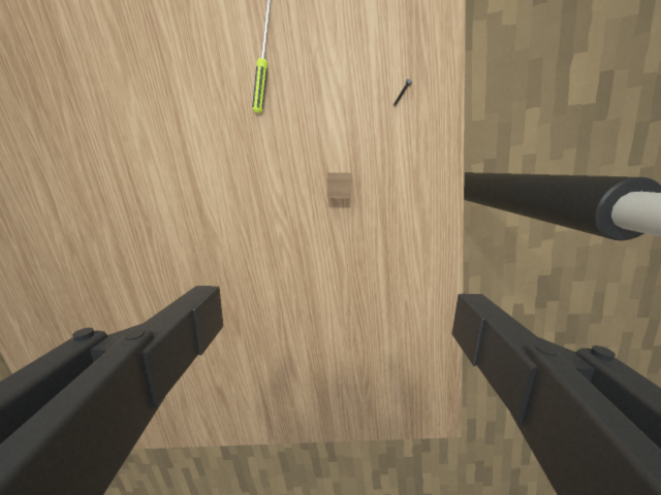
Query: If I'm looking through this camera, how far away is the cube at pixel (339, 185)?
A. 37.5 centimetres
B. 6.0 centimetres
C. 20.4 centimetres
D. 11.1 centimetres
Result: A
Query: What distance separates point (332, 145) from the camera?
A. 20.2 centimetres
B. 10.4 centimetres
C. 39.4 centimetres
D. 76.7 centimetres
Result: C
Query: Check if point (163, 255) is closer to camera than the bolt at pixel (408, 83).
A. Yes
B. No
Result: B
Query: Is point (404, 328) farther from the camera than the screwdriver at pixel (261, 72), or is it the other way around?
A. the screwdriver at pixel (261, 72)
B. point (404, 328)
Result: B
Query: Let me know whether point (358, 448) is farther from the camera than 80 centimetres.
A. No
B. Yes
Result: B
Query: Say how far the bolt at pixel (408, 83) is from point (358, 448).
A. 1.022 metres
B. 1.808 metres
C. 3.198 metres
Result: B
